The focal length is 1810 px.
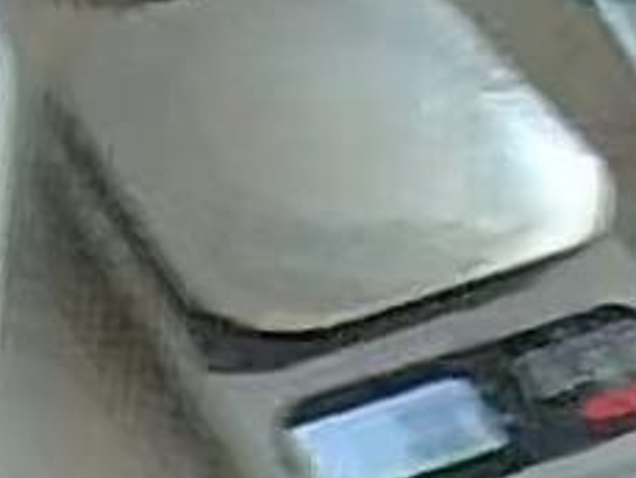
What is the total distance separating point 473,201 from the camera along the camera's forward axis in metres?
0.509

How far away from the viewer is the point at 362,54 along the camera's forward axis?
535 mm

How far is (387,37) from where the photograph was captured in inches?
21.39

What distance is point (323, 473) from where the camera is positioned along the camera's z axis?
46.3cm

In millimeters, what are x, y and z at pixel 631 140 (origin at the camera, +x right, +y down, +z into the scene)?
(276, -88, 1649)

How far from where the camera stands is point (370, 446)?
47.0 centimetres

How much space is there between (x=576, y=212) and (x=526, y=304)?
31 mm

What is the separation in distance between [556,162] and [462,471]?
0.098 metres

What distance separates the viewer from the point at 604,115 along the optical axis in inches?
63.82

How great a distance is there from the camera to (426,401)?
0.478 m

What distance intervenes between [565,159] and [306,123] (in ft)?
0.240

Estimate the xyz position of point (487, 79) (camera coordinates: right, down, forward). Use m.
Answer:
(0.050, -0.047, 0.543)

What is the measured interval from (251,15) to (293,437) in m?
0.139

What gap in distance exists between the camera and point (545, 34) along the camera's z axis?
155.3 cm

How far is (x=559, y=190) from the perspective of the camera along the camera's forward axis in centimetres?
51.5

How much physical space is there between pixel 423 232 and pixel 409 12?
0.082 metres

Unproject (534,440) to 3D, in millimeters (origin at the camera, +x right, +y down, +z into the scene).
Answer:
(55, 52, 480)
